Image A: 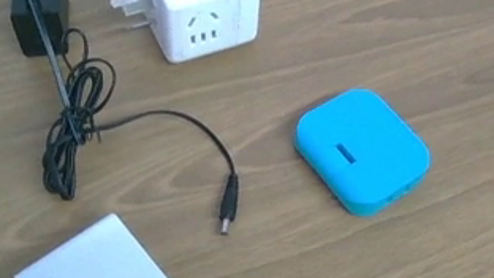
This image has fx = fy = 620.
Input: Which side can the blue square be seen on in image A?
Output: right
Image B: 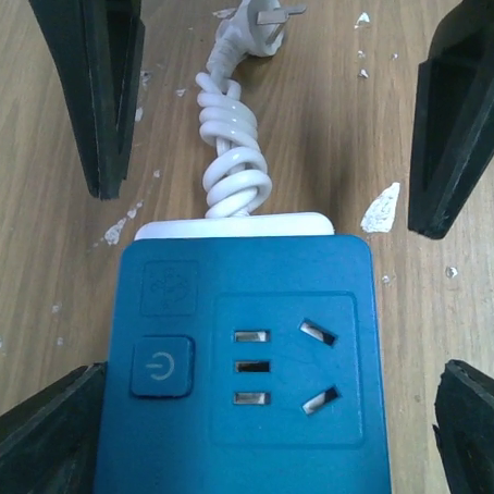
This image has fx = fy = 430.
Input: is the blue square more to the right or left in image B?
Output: left
